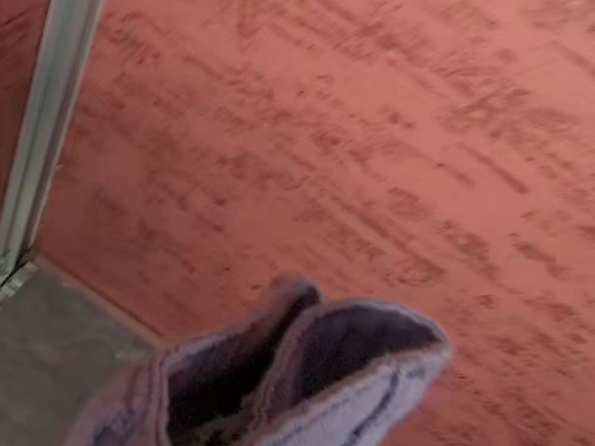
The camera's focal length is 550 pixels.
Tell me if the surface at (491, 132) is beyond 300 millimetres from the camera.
yes
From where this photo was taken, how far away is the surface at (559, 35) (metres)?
0.417 metres from the camera.
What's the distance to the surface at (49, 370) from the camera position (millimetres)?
Its depth is about 555 millimetres.
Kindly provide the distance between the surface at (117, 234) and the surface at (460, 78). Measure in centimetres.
They're about 38.1 centimetres apart.
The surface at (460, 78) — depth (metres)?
Approximately 0.444 metres.
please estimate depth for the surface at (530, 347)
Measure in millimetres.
Looks like 555 millimetres.
